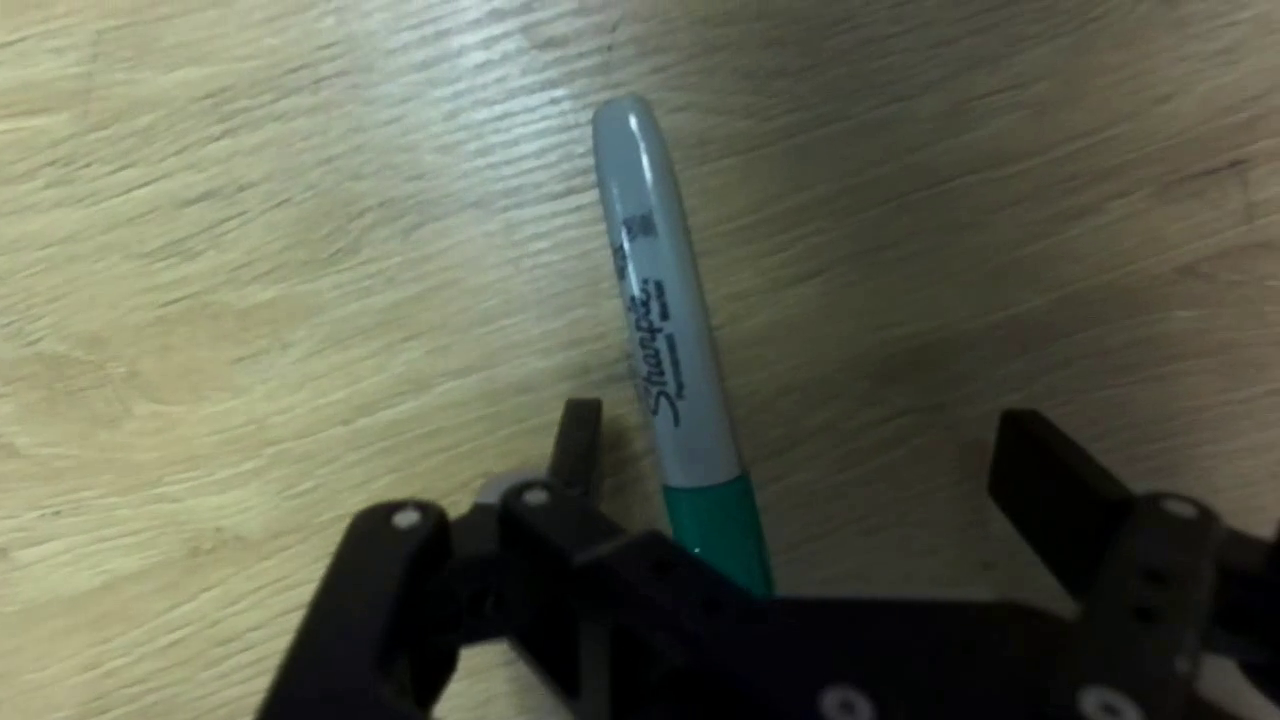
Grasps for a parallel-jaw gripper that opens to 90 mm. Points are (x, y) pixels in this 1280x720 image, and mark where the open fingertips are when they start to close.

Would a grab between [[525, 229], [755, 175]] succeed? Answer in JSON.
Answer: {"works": true}

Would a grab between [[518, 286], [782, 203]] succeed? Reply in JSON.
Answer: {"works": true}

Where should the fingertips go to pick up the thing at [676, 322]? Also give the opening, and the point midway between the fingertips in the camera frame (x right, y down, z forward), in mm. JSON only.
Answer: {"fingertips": [[589, 373], [757, 330]], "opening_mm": 42, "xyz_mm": [7, -2, 176]}

